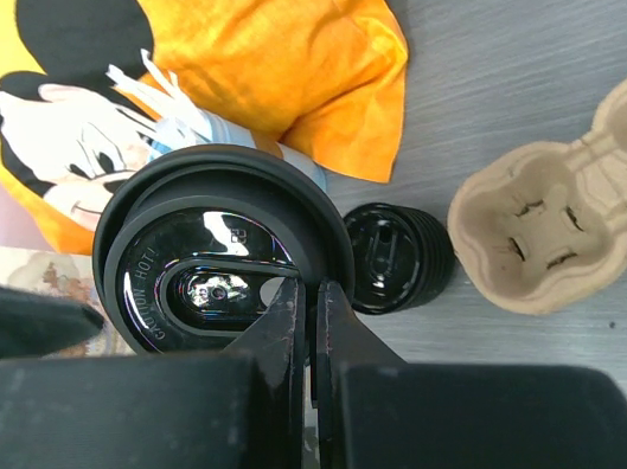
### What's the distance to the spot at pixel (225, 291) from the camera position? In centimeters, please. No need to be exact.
around 15 centimeters

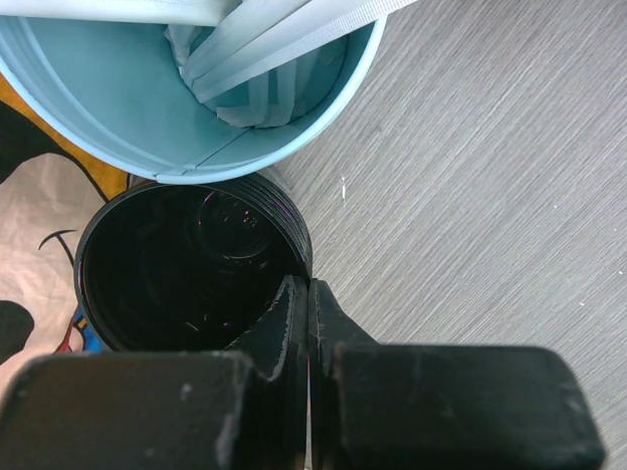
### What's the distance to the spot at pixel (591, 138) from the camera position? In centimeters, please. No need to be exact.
around 25 centimeters

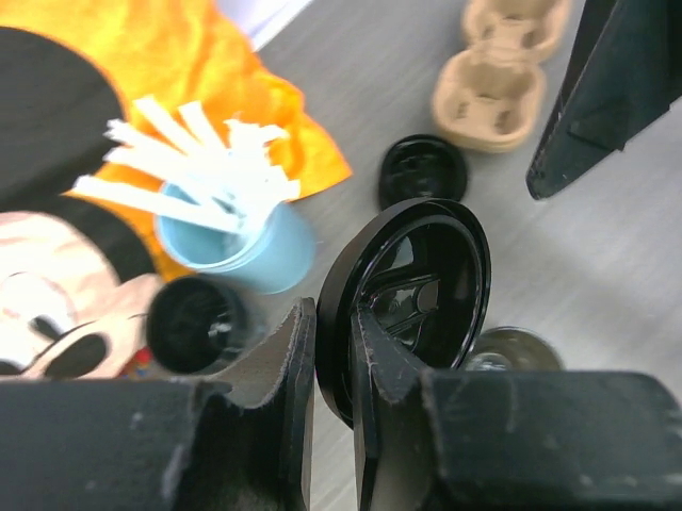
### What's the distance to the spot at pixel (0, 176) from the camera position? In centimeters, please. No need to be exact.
around 31 centimeters

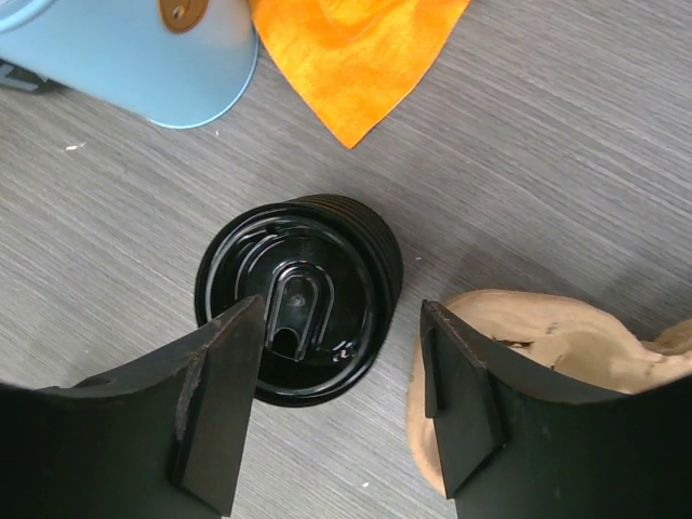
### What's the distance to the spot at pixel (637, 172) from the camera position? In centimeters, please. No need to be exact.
around 24 centimeters

